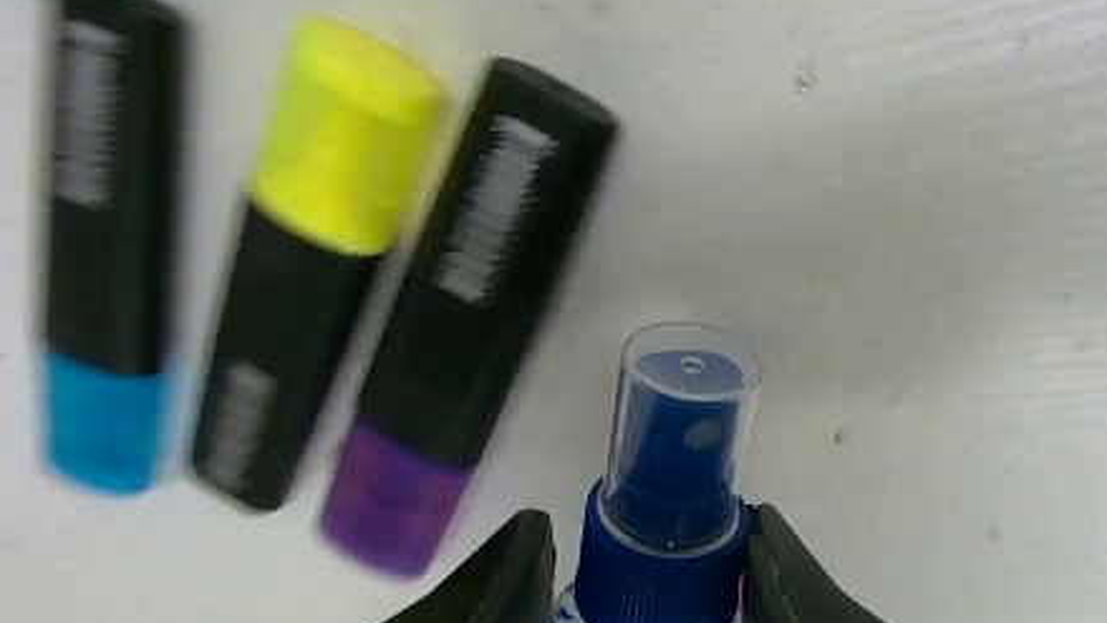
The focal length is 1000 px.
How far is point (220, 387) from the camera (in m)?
0.20
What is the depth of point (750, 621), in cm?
12.2
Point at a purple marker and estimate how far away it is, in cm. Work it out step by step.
Location: (538, 142)
Edge pixels: (398, 294), (526, 347)
Size in pixels = sqrt((526 - 398)^2 + (347 - 294)^2) = 139 px
Actual size: about 2.4 cm
Distance = focal length * actual size / size in pixels = 1000 * 2.4 / 139 = 17.3 cm
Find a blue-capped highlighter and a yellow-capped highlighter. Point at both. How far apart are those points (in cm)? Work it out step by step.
Blue-capped highlighter: at (117, 46), depth: about 16.9 cm
Yellow-capped highlighter: at (359, 104), depth: about 16.0 cm
Offset across the image: about 4.7 cm
Depth offset = 16.9 - 16.0 = 0.9 cm
Distance = sqrt(offset across the image^2 + depth offset^2) = sqrt(4.7^2 + 0.9^2) = 4.8 cm
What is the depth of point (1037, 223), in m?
0.16
